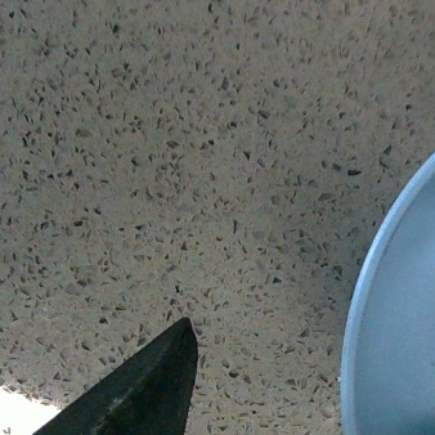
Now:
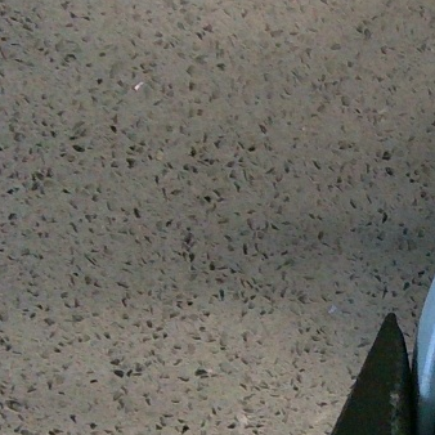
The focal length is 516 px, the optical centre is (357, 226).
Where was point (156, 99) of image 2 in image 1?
out of view
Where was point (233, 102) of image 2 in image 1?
out of view
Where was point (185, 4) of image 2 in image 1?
out of view
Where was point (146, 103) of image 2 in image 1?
out of view
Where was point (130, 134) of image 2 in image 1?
out of view
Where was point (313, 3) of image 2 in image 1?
out of view
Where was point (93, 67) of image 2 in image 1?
out of view
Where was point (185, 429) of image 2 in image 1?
out of view
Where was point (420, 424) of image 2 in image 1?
on the gripper
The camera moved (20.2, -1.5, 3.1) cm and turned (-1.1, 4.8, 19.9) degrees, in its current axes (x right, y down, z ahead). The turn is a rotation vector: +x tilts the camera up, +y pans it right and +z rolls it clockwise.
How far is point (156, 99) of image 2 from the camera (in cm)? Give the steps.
Same point in image 1: out of view, so can't triangulate
Estimated depth ≈ 15.2 cm
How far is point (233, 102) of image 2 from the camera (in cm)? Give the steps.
Same point in image 1: out of view, so can't triangulate
Estimated depth ≈ 15.6 cm
